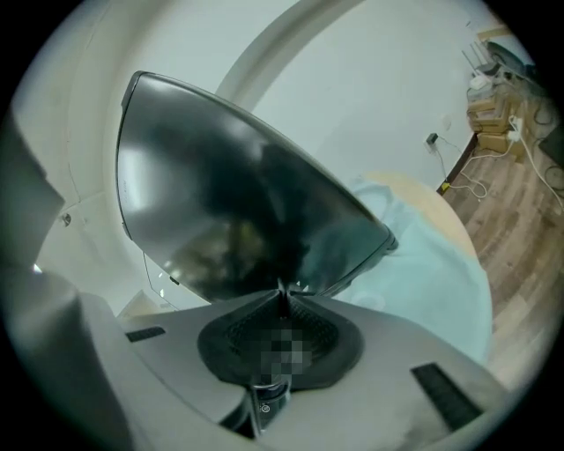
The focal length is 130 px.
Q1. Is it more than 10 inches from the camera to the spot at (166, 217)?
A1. no

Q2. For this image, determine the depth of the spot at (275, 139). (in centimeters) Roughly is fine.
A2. 11 centimeters from the camera.

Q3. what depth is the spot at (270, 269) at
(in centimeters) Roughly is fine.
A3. Around 17 centimeters.

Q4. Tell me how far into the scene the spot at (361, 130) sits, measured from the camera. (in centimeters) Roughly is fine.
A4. 55 centimeters or so.

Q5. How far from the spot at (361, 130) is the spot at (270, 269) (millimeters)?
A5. Just about 786 millimeters.

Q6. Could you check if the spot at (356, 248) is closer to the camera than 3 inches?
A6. no

